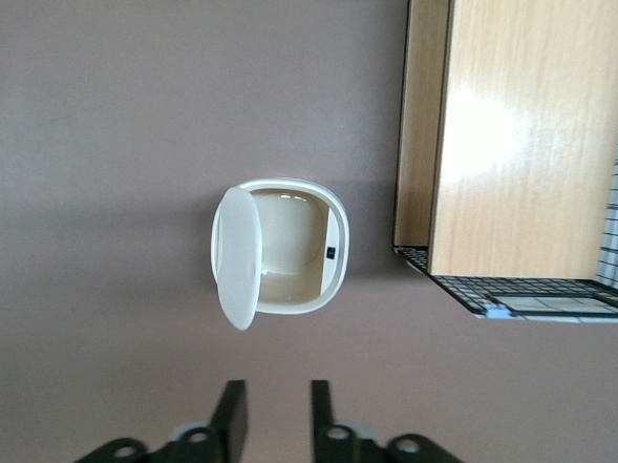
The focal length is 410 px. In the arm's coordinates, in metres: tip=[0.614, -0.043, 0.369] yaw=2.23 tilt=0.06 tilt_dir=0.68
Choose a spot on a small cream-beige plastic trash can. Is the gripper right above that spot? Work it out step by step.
Small cream-beige plastic trash can: at (281, 250)
Spot straight below the gripper: (299, 241)
Offset right in the image ≈ -0.023 m
Offset up in the image ≈ -0.011 m
Image right, in the arm's axes = (cos(yaw), sin(yaw)) = (cos(2.23), sin(2.23)) = (-0.612, 0.790)
Image up, in the arm's axes = (-sin(yaw), cos(yaw)) = (-0.790, -0.612)
Move = offset right × image right + offset up × image up = -0.023 × (-0.612, 0.790) + (-0.011) × (-0.790, -0.612) = (0.023, -0.011) m
Target = tip + move = (0.614, -0.043) + (0.023, -0.011) = (0.637, -0.054) m
Distance to move = √(0.023² + (-0.011)²) = 0.025 m
Lined up (within 0.02 m)? 0.025 ≥ 0.02, so no
